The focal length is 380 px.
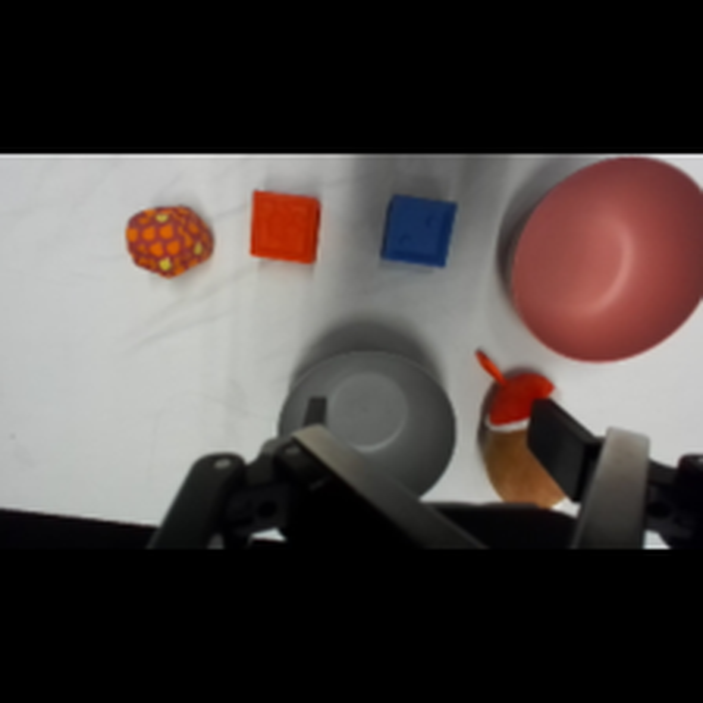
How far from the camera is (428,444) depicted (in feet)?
1.347

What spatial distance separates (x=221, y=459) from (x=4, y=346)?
466 mm

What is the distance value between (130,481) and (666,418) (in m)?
0.631

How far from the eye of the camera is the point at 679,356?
1.359 feet

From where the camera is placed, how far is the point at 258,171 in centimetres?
36.8

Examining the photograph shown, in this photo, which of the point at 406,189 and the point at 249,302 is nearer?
the point at 406,189

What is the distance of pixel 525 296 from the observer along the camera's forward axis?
0.385m

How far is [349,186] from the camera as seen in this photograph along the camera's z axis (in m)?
0.372

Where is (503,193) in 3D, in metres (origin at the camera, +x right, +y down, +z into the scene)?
(0.148, -0.161, 0.374)

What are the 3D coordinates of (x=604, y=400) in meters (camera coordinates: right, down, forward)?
(0.283, 0.050, 0.428)

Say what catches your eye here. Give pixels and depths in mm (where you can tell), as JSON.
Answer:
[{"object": "orange bowl", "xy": [519, 447]}, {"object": "grey bowl", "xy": [368, 412], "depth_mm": 426}, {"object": "orange-red cube", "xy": [287, 227], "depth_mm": 335}, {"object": "blue cube", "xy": [418, 230], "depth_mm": 337}, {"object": "small orange patterned ball", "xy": [171, 240], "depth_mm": 334}, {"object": "pink bowl", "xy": [604, 258], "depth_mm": 386}]

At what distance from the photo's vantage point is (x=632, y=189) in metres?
0.345

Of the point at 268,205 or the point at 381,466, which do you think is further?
the point at 381,466

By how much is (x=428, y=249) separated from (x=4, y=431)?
20.31 inches

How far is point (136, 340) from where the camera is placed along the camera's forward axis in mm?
412

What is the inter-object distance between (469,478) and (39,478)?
1.691ft

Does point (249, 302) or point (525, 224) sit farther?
point (249, 302)

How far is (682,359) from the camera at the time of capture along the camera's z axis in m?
0.415
